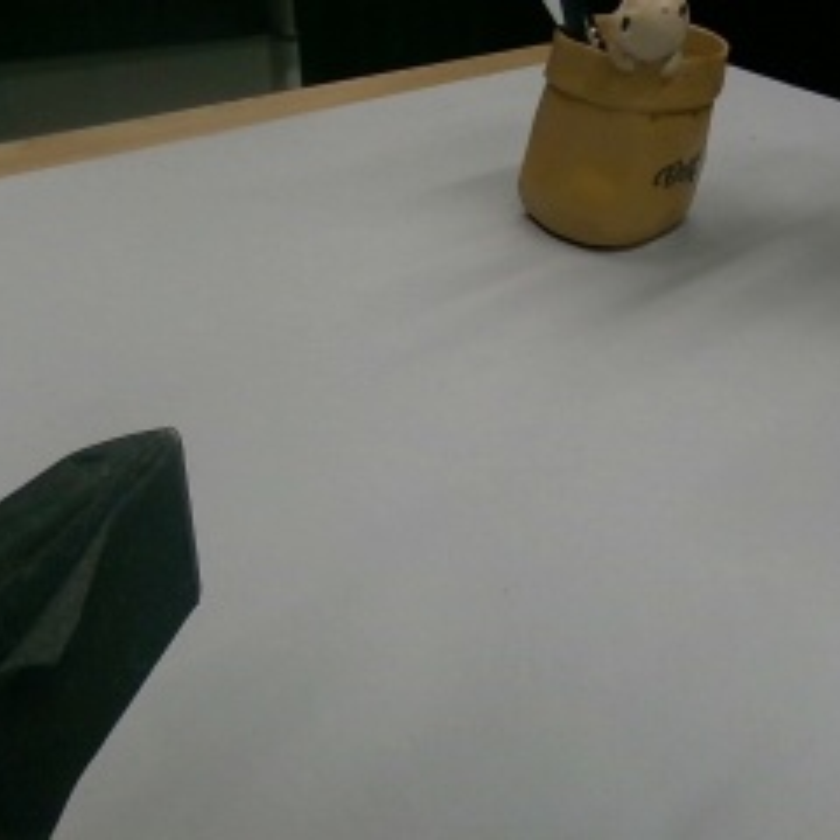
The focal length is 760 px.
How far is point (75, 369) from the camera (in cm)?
24.5
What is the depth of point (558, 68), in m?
0.30
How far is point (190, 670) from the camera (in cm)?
16.8
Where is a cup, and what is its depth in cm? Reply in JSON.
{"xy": [621, 148], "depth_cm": 30.4}
